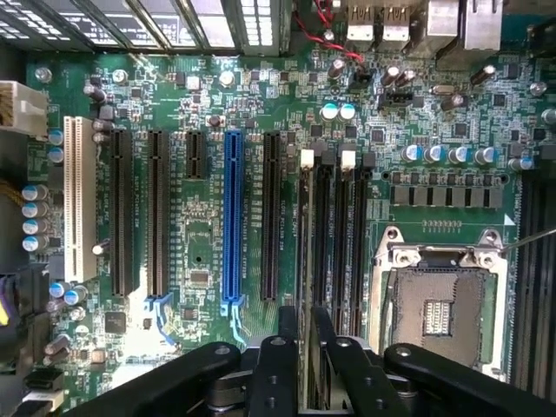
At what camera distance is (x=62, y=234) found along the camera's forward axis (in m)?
0.190

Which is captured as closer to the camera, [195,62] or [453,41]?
[453,41]

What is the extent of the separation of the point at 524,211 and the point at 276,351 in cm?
16.8

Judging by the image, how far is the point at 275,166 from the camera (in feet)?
0.606

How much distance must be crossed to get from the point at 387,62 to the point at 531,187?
10.5 centimetres

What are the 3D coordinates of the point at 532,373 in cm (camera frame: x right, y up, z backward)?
(14.6, -9.3, -19.4)

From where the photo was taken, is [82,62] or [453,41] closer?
[453,41]

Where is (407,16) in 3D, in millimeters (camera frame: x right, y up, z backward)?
(65, 98, -168)

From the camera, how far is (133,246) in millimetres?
191

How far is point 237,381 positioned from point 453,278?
0.478 ft

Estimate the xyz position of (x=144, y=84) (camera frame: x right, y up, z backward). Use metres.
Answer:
(-0.073, 0.070, -0.186)

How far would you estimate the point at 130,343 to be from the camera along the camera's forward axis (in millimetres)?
194

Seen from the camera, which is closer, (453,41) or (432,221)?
(453,41)

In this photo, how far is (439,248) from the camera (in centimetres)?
18.8

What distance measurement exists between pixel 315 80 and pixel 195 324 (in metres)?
0.152

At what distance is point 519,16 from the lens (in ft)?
0.561

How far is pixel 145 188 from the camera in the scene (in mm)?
189

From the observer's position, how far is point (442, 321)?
19.1cm

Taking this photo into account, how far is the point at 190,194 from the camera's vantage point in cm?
19.0

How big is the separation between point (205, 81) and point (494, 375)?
0.233 meters

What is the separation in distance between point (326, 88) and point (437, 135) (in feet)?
0.218
